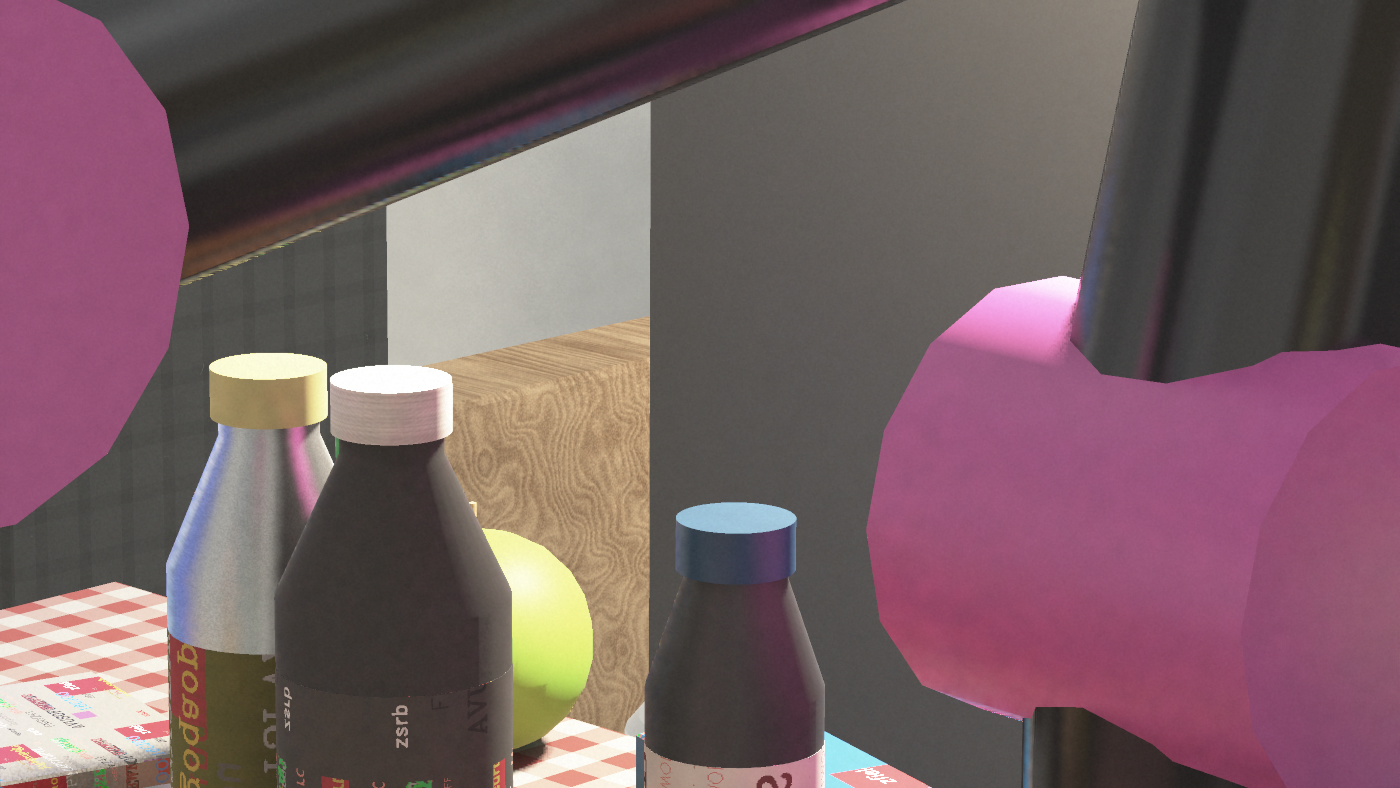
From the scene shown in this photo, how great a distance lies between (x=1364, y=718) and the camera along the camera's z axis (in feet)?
3.570

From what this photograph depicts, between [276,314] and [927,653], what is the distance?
8.260ft

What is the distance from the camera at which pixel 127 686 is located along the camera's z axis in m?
1.548

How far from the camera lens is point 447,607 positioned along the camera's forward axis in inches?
46.08

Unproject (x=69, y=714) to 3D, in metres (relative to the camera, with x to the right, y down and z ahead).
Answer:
(-0.185, 0.094, 1.416)

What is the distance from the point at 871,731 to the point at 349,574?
66.7 cm

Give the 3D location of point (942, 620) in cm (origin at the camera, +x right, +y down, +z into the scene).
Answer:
(5.7, 5.3, 112.6)

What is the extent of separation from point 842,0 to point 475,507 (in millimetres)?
473

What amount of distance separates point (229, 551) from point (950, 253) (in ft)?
1.877

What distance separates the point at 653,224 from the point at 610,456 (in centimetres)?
78.5

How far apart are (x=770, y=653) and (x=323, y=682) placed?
0.110m

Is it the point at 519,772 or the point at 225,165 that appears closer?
the point at 225,165

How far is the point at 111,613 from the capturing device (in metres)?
1.630

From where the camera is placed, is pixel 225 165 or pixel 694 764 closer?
pixel 225 165

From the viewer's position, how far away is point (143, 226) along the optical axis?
0.923 m

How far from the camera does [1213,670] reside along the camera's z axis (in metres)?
1.063

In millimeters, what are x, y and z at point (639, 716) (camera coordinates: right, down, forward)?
(-28, 149, 2223)

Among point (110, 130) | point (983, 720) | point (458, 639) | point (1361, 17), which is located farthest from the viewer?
point (983, 720)

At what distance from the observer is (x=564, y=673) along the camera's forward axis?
145.9 centimetres

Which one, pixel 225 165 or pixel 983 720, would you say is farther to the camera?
pixel 983 720

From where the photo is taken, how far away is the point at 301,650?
3.860 feet

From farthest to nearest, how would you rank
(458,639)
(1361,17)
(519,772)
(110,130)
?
1. (519,772)
2. (458,639)
3. (1361,17)
4. (110,130)

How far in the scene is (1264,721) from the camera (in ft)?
3.489
